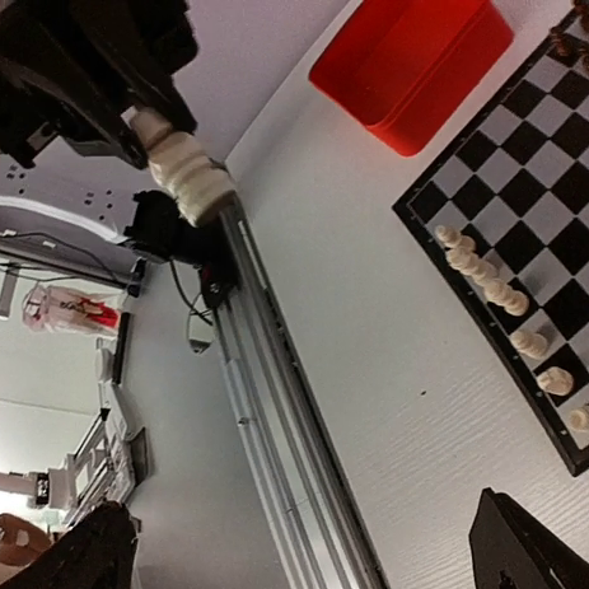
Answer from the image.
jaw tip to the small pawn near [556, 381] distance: 21 centimeters
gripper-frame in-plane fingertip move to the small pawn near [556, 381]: 16 centimeters to the right, then 6 centimeters down
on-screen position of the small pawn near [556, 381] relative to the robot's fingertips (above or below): above
